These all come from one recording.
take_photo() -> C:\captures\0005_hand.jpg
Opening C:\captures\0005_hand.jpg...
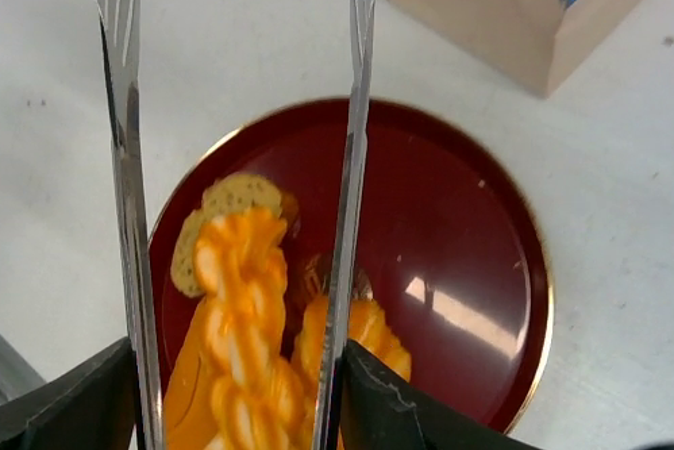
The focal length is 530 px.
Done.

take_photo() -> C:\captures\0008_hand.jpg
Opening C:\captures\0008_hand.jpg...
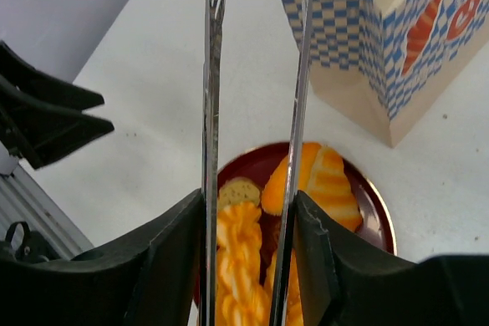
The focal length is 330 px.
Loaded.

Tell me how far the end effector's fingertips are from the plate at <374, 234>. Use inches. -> Around 13.1 inches, I'd say.
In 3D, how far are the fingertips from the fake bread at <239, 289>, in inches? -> My estimate: 11.2 inches.
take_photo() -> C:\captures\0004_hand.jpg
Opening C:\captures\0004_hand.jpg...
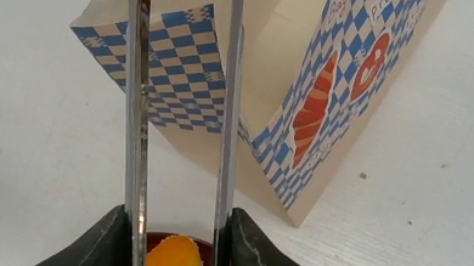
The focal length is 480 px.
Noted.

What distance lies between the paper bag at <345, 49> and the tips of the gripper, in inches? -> The fingertips are 7.1 inches from the paper bag at <345, 49>.
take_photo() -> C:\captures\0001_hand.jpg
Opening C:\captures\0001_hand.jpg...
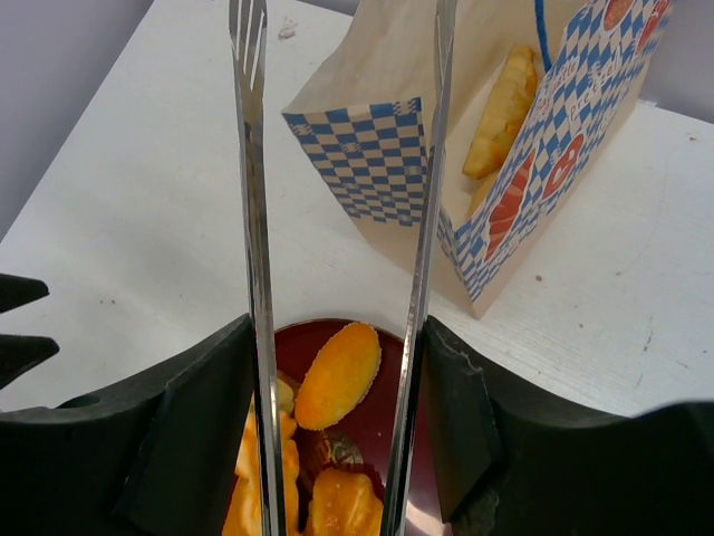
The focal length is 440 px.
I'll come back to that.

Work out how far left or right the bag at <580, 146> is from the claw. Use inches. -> 6.5 inches to the right, roughly.
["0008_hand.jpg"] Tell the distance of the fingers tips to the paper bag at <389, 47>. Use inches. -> 7.2 inches, roughly.
